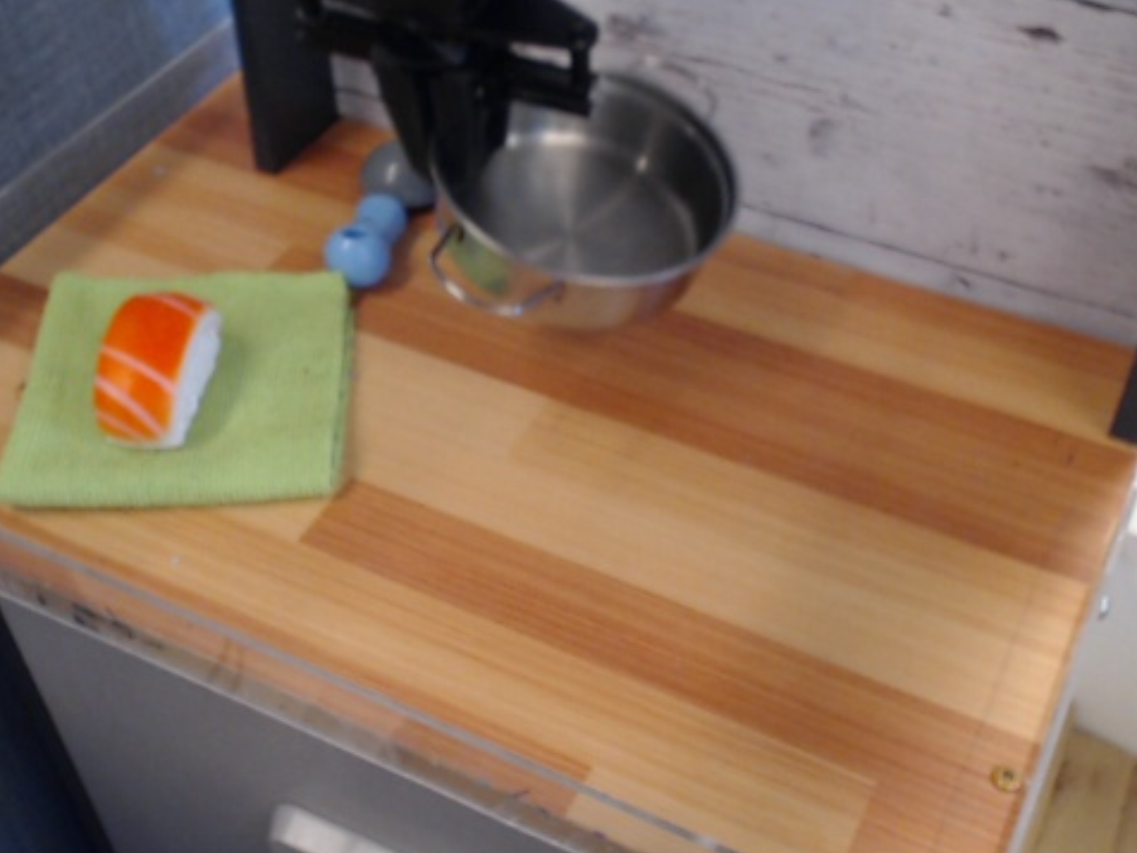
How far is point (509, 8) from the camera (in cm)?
42.6
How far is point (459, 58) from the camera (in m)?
0.435
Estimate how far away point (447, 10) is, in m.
0.417
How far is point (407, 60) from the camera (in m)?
0.441
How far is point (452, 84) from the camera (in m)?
0.436
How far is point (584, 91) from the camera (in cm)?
43.0
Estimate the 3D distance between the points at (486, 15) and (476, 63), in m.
0.015
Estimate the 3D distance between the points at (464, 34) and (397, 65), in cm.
2.8
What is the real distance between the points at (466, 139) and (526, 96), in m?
0.025
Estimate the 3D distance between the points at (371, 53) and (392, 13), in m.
0.018
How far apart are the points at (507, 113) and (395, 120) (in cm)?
3.7
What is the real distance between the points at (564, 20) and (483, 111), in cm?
3.9
